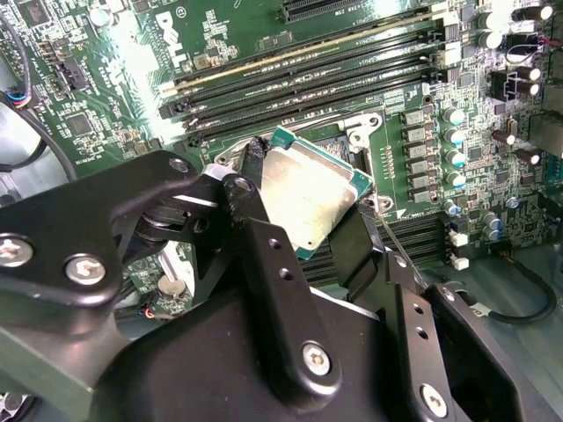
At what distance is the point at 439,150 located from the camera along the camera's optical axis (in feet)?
0.697

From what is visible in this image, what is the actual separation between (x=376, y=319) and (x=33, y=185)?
24.4 centimetres

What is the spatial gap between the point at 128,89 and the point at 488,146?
8.49 inches

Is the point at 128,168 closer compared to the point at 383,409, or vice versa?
the point at 383,409

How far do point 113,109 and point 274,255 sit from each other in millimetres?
164

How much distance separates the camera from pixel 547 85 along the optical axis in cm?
19.1

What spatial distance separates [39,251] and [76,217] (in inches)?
0.48

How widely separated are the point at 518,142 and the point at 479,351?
172 millimetres

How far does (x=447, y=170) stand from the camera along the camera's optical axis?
8.60 inches

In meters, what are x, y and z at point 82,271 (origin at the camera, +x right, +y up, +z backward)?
(-0.035, -0.011, -0.062)

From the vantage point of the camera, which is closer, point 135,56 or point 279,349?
point 279,349

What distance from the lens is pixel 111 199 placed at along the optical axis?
8.1 cm

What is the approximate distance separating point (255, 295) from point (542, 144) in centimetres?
20.7

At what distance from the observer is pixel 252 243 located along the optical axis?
87 millimetres

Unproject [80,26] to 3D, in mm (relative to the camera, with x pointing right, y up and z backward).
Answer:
(-105, 95, -180)

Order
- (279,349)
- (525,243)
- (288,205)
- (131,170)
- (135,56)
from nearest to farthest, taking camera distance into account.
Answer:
1. (279,349)
2. (131,170)
3. (288,205)
4. (135,56)
5. (525,243)

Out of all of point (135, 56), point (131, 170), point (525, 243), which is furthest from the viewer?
point (525, 243)

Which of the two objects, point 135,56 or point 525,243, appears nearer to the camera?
point 135,56

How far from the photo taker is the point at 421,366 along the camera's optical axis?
74 mm

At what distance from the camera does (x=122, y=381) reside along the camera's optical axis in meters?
0.054

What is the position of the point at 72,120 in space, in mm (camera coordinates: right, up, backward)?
(-122, 52, -202)

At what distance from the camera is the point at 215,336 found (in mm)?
67

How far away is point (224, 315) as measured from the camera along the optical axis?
72 millimetres
